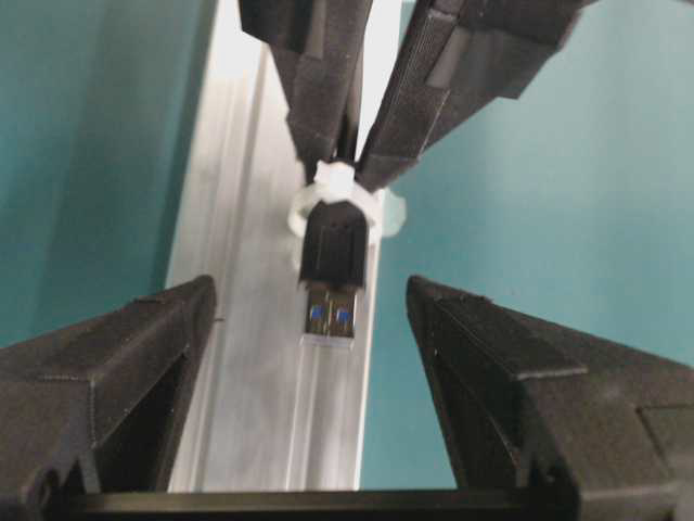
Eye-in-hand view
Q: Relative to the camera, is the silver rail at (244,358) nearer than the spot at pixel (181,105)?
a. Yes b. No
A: a
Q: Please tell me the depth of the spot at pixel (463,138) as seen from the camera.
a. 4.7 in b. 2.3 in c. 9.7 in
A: c
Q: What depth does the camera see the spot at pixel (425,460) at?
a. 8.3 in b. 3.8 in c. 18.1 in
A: a
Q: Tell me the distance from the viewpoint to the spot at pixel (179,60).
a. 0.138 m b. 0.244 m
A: b
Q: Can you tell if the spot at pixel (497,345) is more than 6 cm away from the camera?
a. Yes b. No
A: a
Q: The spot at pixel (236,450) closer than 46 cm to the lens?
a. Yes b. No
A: a
